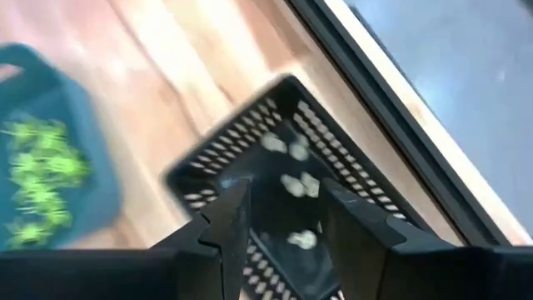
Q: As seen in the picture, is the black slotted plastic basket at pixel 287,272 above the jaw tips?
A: no
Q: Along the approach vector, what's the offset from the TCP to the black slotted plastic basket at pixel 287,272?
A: 6.6cm
